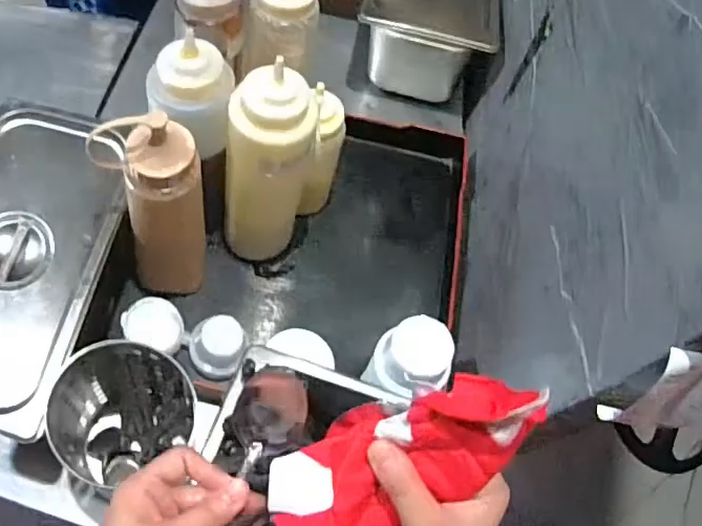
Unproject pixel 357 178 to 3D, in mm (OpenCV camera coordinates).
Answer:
(9, -104, 798)

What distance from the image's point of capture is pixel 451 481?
0.33m

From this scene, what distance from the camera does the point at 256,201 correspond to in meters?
0.61

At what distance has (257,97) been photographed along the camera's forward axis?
0.51m

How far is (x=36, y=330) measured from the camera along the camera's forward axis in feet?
1.64

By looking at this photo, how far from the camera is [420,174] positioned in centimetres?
80.9

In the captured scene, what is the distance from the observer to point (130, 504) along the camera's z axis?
0.32m

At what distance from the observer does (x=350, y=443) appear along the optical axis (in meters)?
0.34

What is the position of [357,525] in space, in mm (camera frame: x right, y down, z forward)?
(9, 146, 341)

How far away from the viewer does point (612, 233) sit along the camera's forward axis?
16.36 inches

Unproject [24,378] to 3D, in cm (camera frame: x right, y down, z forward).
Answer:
(-26.5, 9.9, 47.6)

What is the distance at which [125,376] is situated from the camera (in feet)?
1.75
